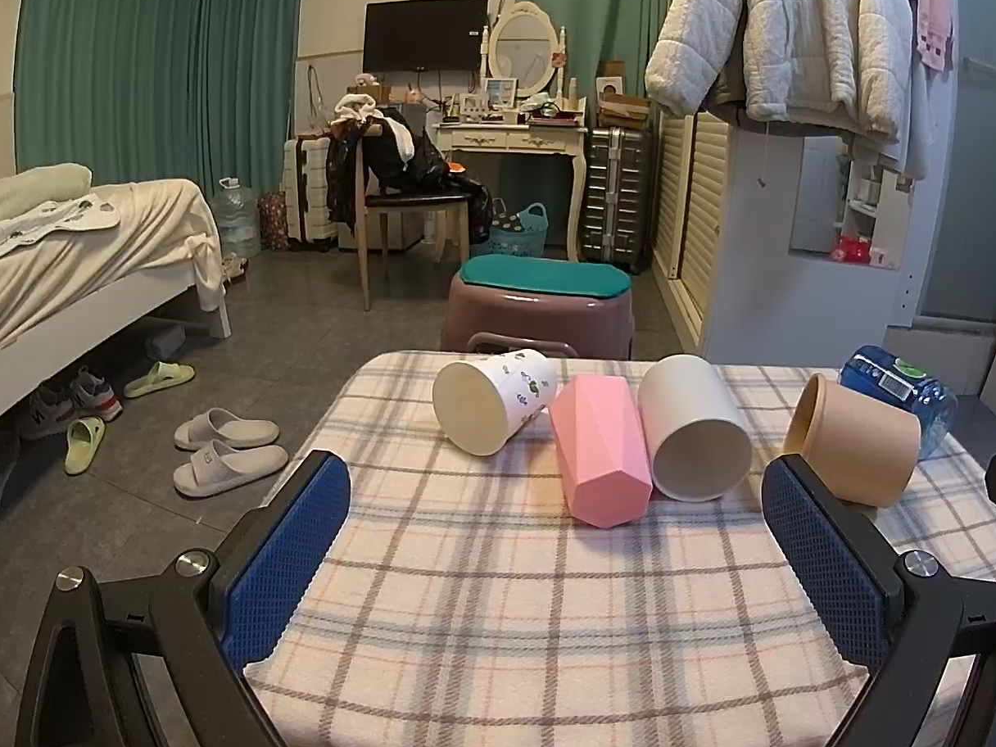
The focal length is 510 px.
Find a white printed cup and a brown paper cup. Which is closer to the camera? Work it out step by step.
White printed cup: pixel (492, 409), depth ~ 34.6 cm
Brown paper cup: pixel (853, 450), depth ~ 28.2 cm
Compare the depths: 28.2 < 34.6
Answer: brown paper cup
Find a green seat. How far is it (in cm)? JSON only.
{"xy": [546, 276], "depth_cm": 91.0}
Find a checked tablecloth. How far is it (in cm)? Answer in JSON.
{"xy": [541, 613], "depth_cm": 23.6}
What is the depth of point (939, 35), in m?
0.929
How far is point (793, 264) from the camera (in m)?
1.277
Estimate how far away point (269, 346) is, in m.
1.560
